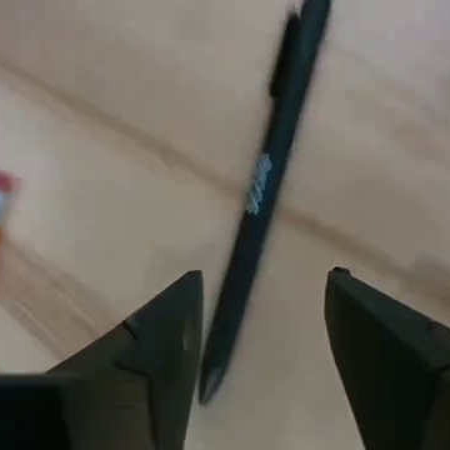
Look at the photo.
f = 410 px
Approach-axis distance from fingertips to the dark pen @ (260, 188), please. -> Around 1.6 inches forward.
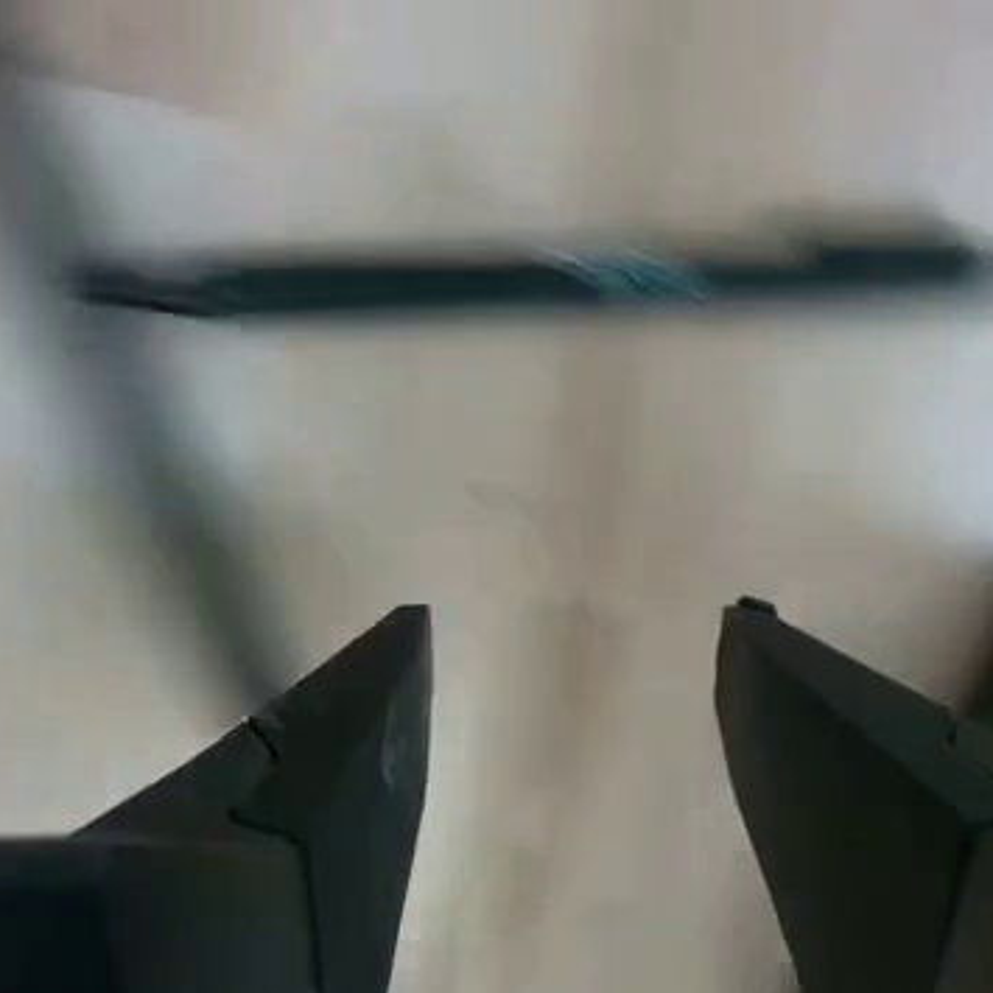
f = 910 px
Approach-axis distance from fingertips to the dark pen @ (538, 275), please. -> Around 2.1 inches forward.
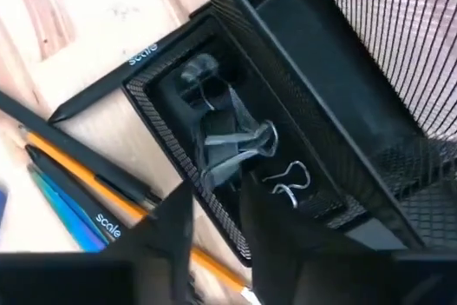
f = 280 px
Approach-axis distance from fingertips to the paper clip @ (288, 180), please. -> Around 1.9 inches forward.
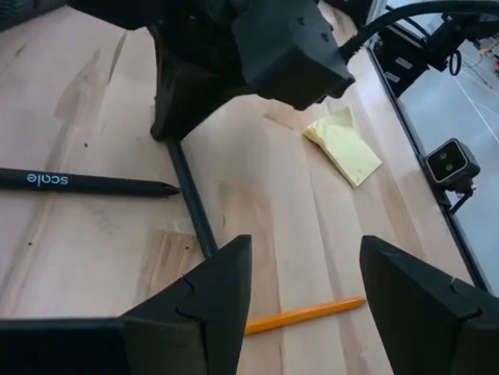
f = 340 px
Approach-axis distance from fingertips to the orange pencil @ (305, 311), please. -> Around 3.1 inches forward.
